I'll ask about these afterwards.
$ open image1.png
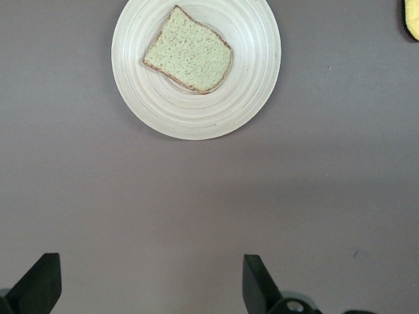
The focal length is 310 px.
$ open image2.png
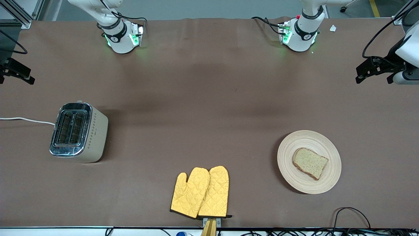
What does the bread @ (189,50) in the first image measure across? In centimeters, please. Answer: ~13.9 cm
